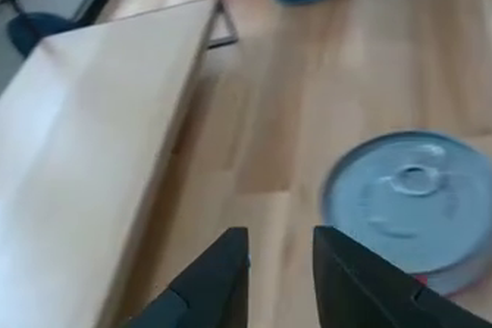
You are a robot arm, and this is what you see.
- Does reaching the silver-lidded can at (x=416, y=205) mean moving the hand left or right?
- Right.
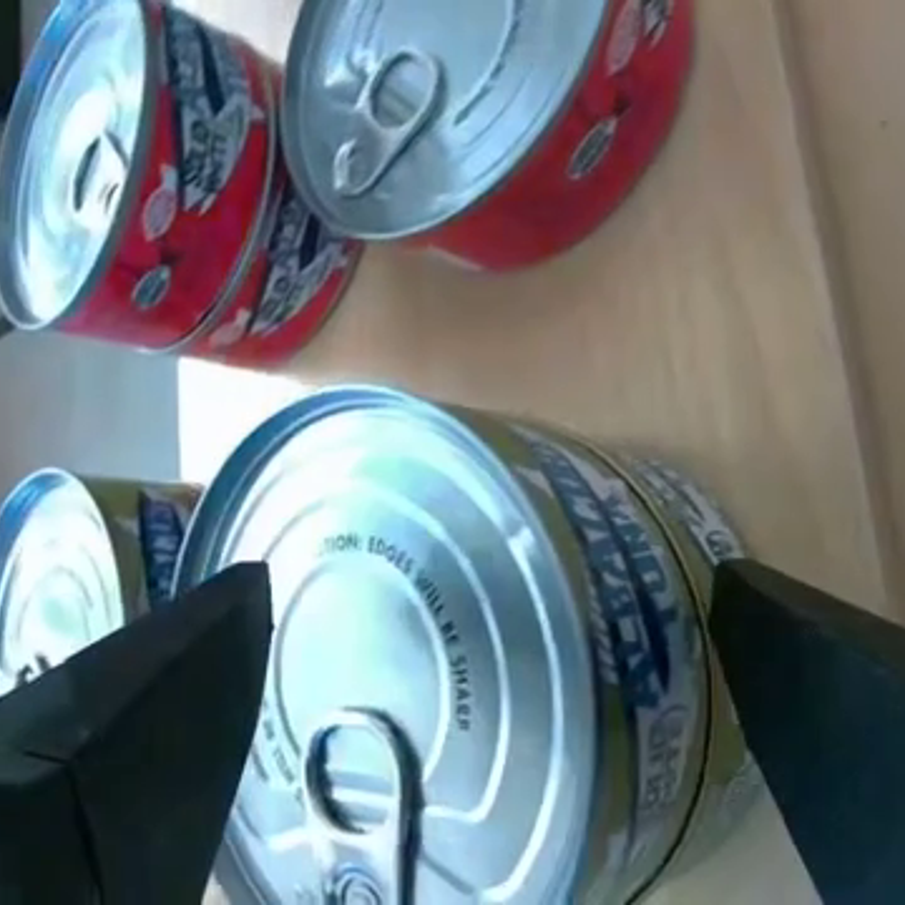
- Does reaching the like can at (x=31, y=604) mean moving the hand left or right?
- Left.
